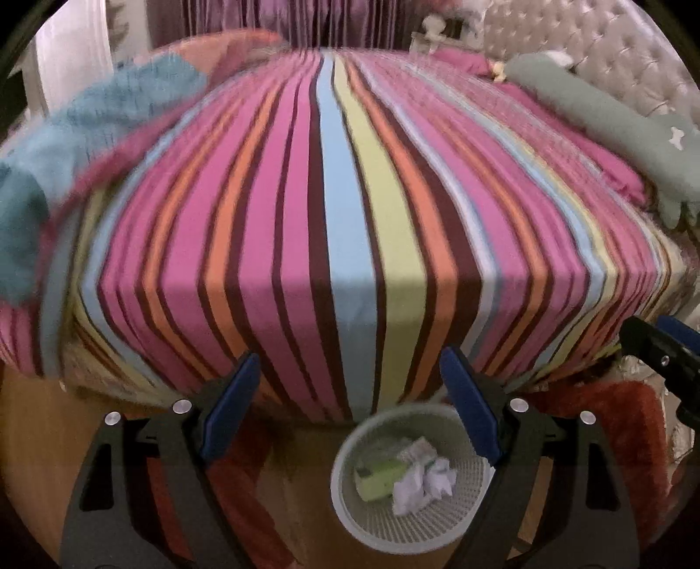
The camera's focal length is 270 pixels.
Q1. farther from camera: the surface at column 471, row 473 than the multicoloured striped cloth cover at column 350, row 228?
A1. Yes.

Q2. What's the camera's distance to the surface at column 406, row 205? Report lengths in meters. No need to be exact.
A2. About 0.22 m.

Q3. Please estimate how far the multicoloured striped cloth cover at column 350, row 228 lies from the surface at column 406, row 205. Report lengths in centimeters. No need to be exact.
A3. About 6 cm.

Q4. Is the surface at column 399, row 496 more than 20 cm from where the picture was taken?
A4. Yes.

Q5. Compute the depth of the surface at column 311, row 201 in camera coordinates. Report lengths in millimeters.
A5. About 224 mm.

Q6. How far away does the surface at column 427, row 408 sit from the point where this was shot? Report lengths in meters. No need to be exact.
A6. About 0.37 m.

